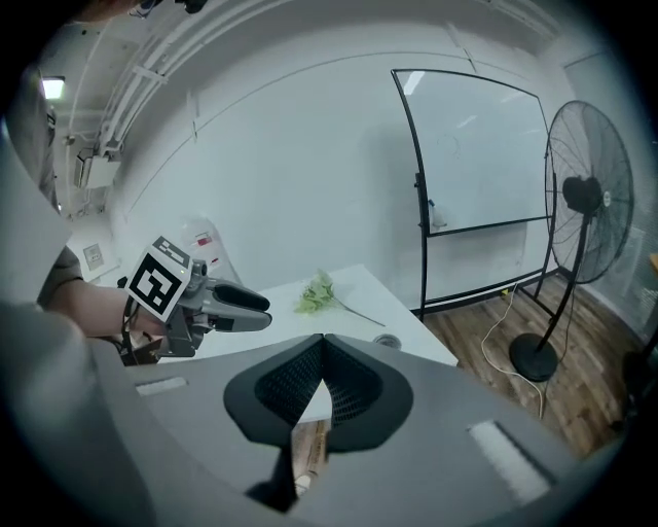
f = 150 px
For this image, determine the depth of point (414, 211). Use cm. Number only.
93.1
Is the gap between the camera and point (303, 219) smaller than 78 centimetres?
nope
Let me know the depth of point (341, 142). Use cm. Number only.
84.6
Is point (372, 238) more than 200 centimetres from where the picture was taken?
nope
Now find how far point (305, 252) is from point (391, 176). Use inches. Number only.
31.5
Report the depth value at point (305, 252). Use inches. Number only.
46.4
